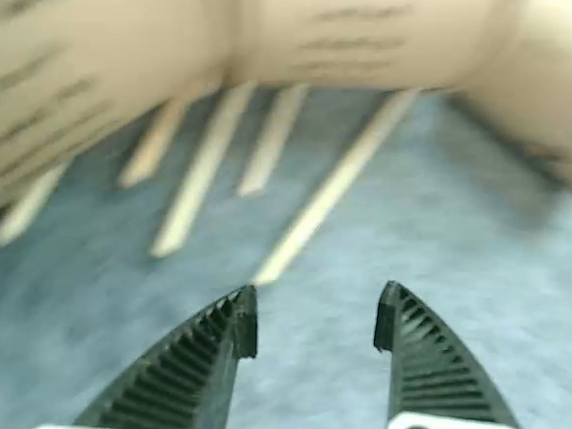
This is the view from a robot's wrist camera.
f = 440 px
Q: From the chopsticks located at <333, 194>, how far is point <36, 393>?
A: 11.7 cm.
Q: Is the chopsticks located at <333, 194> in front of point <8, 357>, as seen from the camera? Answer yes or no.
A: No.
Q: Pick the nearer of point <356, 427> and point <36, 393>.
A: Point <36, 393>.
